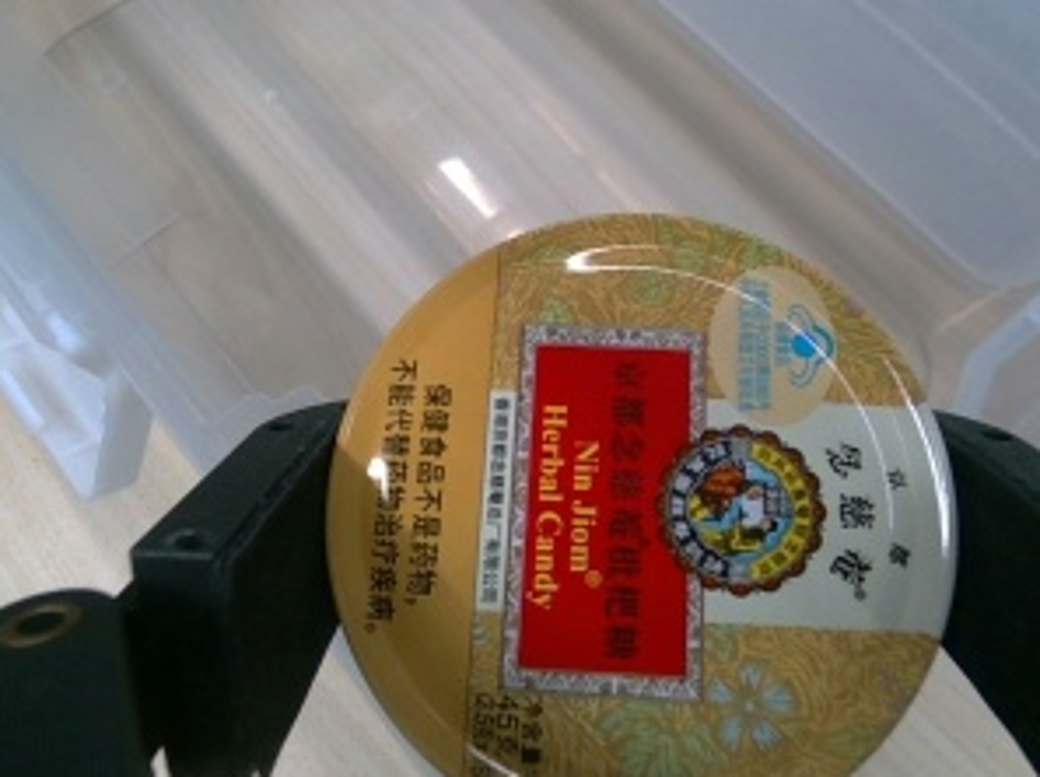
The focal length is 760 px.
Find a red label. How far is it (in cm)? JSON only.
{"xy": [604, 589], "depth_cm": 7.1}
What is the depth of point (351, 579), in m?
0.073
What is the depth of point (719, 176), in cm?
27.0
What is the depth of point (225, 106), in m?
0.276
